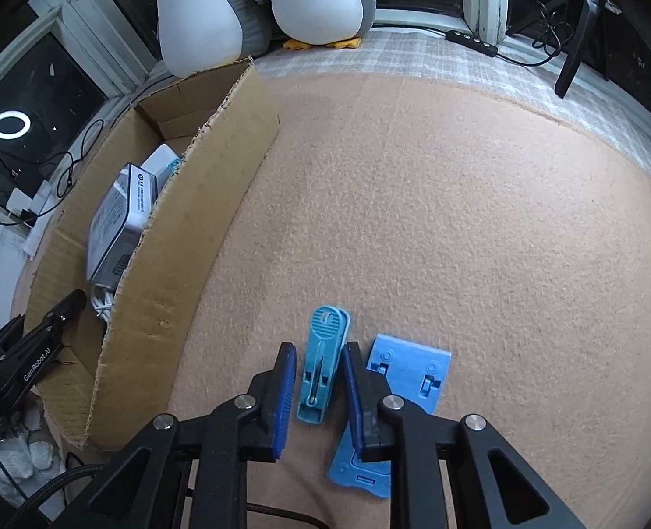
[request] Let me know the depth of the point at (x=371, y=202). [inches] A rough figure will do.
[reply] 6
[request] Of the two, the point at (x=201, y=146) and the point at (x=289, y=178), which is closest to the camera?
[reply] point at (x=201, y=146)
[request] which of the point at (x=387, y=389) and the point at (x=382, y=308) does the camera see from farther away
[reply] point at (x=382, y=308)
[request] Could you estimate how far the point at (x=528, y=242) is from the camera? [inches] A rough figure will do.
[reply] 5
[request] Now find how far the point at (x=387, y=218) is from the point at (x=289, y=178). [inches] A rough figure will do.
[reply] 3
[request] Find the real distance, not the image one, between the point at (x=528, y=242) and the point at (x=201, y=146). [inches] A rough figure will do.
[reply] 7
